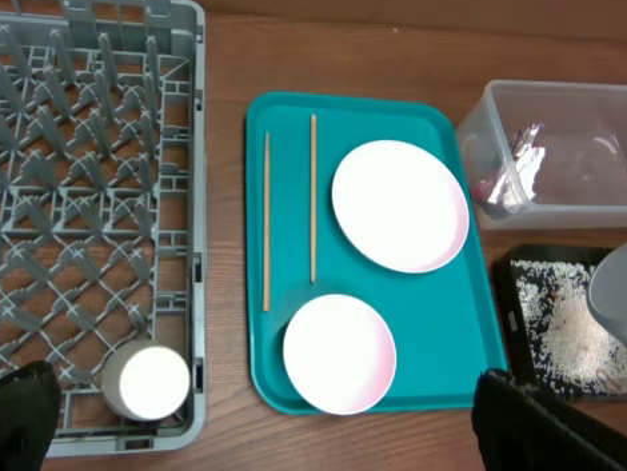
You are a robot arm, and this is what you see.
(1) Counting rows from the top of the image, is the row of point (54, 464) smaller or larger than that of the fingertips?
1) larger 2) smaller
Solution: 1) larger
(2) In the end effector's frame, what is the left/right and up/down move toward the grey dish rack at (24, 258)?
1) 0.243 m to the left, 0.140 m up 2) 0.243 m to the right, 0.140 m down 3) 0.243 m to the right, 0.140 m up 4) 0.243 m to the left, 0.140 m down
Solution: 4) 0.243 m to the left, 0.140 m down
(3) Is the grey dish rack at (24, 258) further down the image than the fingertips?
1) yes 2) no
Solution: 2) no
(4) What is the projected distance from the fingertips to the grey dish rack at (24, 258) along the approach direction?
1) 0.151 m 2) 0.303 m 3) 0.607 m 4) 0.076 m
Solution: 2) 0.303 m
